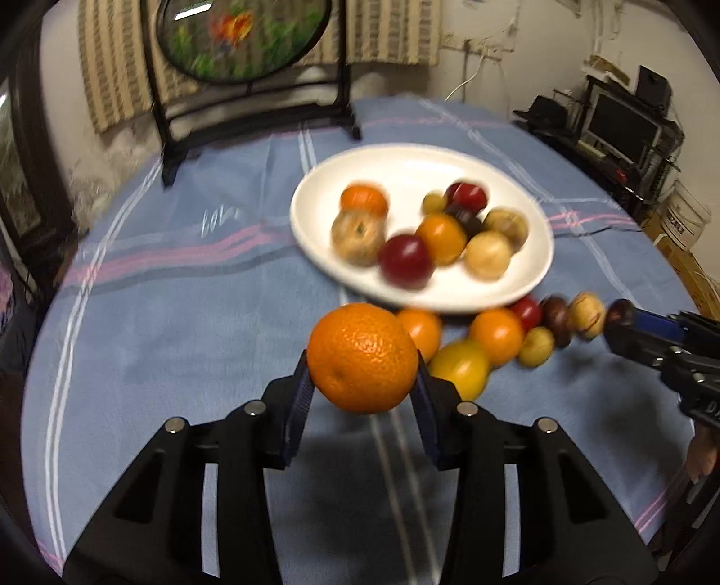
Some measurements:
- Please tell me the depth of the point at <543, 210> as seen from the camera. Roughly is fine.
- 11 inches
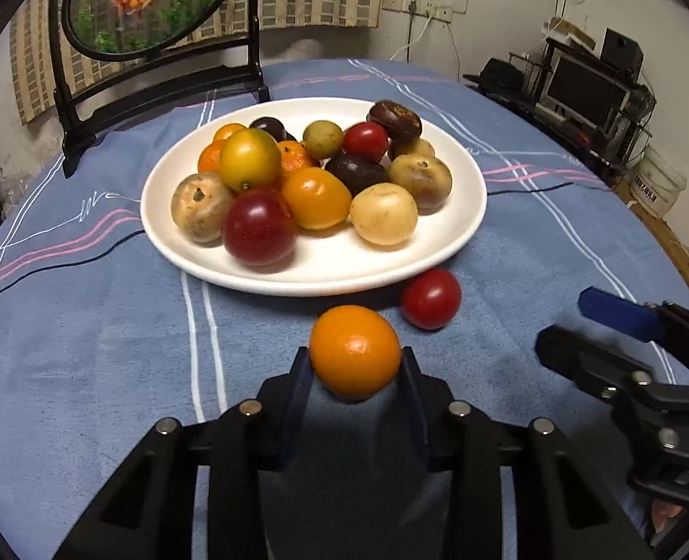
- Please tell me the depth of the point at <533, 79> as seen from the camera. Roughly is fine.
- 38 inches
